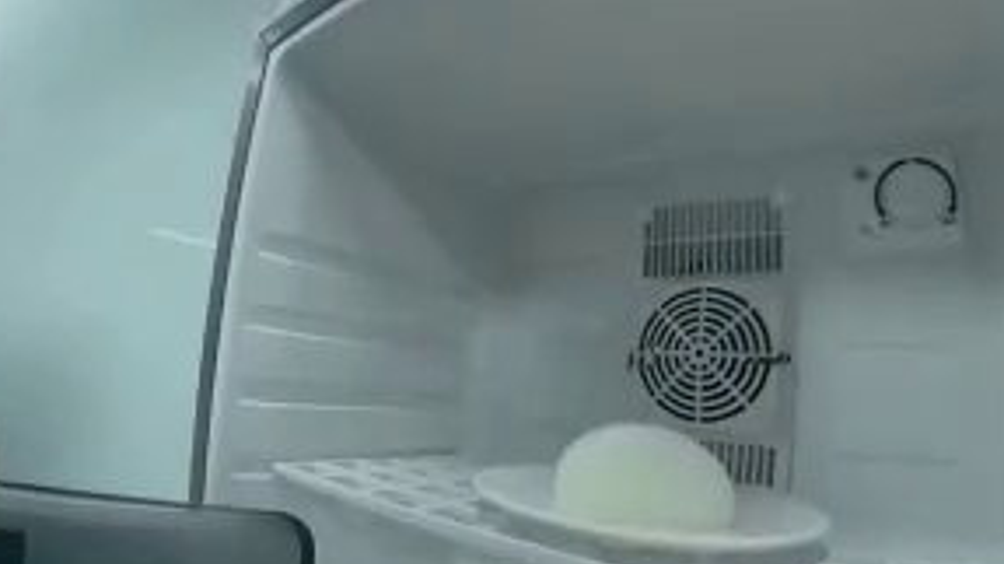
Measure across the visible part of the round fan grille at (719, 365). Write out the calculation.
Physical size ~ 7.9 cm
Edge pixels: (651, 320), (762, 394)
Apparent size = sqrt((762 - 651)**2 + (394 - 320)**2) = 133 px
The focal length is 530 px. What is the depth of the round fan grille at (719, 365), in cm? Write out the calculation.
Depth = focal length * physical size / apparent size = 530 * 7.9 / 133 = 31.5 cm
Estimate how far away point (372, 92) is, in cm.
29.4
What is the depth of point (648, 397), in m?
0.318
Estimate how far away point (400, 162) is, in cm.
34.6
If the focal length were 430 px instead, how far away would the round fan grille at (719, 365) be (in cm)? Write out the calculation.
Depth = focal length * physical size / apparent size = 430 * 7.9 / 133 = 25.5 cm
